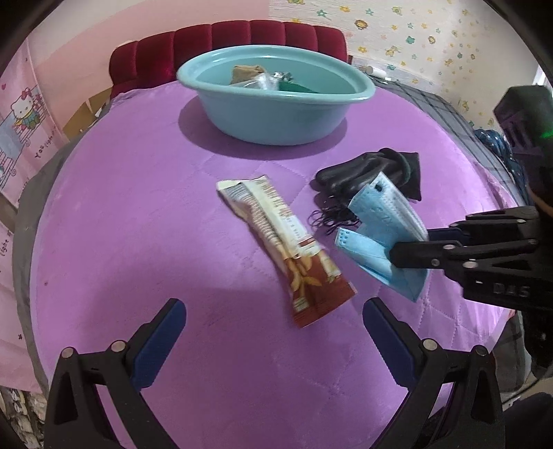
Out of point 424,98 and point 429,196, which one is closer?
point 429,196

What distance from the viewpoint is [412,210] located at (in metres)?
0.13

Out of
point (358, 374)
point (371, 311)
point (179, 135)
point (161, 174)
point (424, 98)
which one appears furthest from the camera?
point (424, 98)

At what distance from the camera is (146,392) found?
11.9 centimetres

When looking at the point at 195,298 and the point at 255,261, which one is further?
the point at 255,261

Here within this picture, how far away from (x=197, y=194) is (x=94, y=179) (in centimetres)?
17.0

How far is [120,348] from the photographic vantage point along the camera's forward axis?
60mm

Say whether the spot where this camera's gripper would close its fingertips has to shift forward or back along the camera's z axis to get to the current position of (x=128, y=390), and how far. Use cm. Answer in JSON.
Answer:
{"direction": "back", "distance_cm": 8.9}

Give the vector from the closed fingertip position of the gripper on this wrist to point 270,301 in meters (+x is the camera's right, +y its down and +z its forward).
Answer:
(-0.001, 0.016, 0.039)

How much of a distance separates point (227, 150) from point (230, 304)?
18.6cm

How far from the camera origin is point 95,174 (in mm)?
213

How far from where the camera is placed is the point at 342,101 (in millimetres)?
165

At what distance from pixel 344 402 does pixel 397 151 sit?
0.35m

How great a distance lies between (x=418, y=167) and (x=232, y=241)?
0.23 metres

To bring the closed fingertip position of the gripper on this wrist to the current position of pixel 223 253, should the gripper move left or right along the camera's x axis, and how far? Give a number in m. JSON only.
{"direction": "left", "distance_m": 0.043}

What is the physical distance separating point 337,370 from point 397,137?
0.37 meters

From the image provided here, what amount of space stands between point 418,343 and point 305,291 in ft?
0.33

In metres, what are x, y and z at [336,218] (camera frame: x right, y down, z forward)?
(0.065, -0.021, 0.210)

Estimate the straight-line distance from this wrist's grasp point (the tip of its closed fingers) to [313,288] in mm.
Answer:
39

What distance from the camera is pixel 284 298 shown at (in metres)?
0.17

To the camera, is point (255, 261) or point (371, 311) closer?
point (371, 311)

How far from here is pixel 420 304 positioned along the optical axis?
0.567 feet

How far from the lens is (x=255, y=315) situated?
163 millimetres

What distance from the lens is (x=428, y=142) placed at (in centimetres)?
30.8

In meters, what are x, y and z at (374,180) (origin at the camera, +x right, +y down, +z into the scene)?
(0.071, -0.041, 0.133)

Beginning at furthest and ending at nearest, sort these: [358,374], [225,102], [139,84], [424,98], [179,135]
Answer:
[424,98] → [139,84] → [179,135] → [225,102] → [358,374]

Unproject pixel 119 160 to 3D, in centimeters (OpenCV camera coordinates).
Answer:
(-21.7, -11.1, 22.8)
